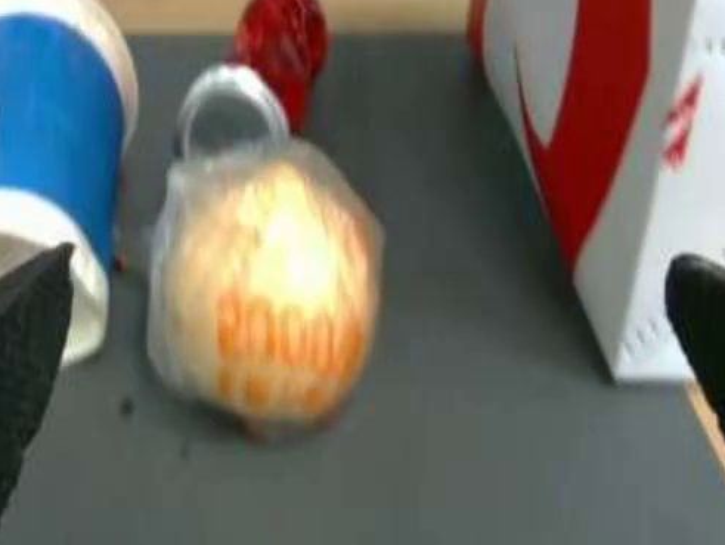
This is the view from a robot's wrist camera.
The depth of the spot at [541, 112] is 32.4 cm.
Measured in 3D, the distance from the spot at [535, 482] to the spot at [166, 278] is 13.4 cm.
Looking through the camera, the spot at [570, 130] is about 29.5 cm away.
